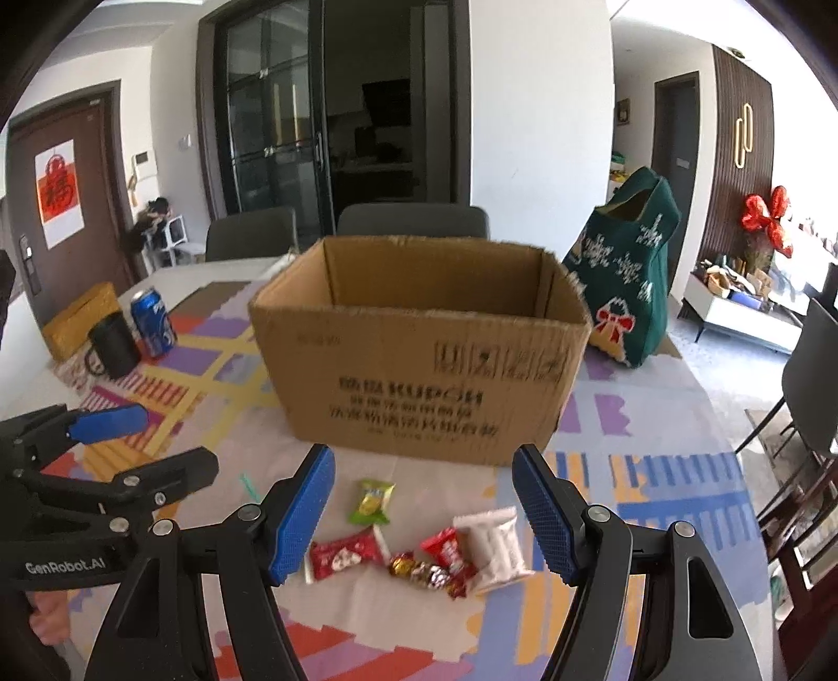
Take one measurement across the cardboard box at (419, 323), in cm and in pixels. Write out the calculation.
Physical size: about 20.3 cm
Edges: (405, 456), (428, 239)
Size in pixels = sqrt((428 - 405)^2 + (456 - 239)^2) = 218 px
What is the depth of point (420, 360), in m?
0.202
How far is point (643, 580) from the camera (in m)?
0.165
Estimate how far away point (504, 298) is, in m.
0.319
